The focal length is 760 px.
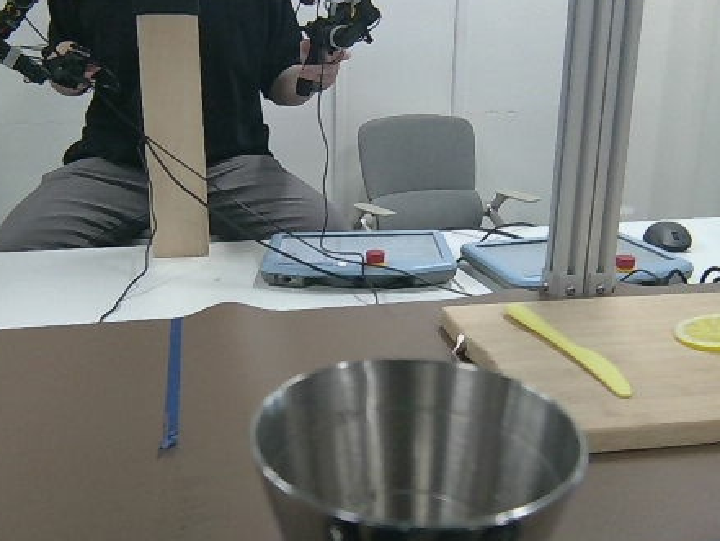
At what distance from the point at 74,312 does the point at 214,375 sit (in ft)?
1.690

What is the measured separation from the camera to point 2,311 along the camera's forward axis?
1.028 metres

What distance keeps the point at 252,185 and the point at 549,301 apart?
0.962 m

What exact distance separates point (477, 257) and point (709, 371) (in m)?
0.651

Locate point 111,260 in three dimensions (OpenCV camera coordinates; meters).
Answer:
(-0.418, -0.017, 1.271)

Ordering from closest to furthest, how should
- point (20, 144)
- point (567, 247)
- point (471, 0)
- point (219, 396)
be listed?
point (219, 396) → point (567, 247) → point (20, 144) → point (471, 0)

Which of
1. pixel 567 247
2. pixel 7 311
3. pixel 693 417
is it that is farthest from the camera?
pixel 7 311

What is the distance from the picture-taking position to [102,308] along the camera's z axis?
1.045m

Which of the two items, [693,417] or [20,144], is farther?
[20,144]

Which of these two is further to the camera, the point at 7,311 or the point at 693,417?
the point at 7,311

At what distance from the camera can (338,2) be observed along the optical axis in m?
1.275

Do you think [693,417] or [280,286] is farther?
[280,286]

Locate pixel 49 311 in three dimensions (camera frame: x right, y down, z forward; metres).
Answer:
(-0.425, 0.056, 1.030)

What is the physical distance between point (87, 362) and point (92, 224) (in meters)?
0.897

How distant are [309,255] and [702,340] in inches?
27.21

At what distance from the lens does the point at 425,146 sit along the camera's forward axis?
248.5 cm

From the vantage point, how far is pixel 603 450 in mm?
474

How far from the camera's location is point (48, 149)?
7.822 feet

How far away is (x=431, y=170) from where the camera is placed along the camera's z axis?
2.506m

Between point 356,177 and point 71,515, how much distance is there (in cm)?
230.6

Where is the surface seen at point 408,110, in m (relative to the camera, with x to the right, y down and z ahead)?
(0.170, -0.556, 2.643)

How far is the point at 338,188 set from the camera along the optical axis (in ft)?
8.730

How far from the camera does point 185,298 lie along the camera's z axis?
1085 mm
